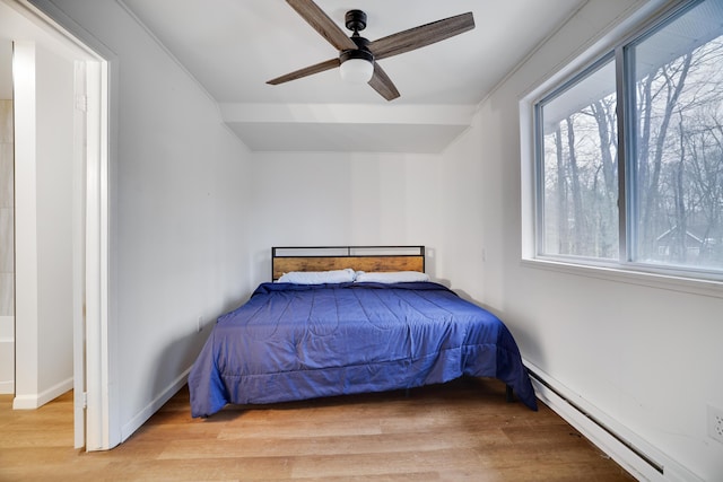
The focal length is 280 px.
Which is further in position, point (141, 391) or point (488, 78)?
point (488, 78)

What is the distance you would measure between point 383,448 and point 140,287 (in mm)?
1677

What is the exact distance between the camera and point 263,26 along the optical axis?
5.58 ft

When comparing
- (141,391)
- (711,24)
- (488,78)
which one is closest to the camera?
(711,24)

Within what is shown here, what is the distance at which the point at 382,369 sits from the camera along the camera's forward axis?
1.79 m

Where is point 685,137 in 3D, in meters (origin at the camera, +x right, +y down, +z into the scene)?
(1.41, -0.45, 1.20)

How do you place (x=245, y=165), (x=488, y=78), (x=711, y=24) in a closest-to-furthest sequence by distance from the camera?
(x=711, y=24), (x=488, y=78), (x=245, y=165)

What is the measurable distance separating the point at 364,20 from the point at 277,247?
262 cm

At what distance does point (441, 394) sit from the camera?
202 cm

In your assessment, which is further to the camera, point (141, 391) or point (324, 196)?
point (324, 196)

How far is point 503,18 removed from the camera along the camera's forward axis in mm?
1642

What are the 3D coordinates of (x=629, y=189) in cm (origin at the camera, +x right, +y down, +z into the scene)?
(136, -26, 141)

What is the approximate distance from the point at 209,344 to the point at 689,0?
2.88m

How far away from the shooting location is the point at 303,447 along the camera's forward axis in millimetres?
1503

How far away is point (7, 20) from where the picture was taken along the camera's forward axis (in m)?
1.17

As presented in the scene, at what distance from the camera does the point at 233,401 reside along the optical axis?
1696mm

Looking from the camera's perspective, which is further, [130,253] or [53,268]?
[53,268]

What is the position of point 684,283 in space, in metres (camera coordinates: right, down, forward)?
(1.28, 0.17, 1.10)

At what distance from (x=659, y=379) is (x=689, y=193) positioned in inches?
32.5

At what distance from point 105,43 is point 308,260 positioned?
250 cm

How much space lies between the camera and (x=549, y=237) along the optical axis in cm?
201

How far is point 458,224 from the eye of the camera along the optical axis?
3.19 meters

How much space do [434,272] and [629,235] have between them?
2.33 metres
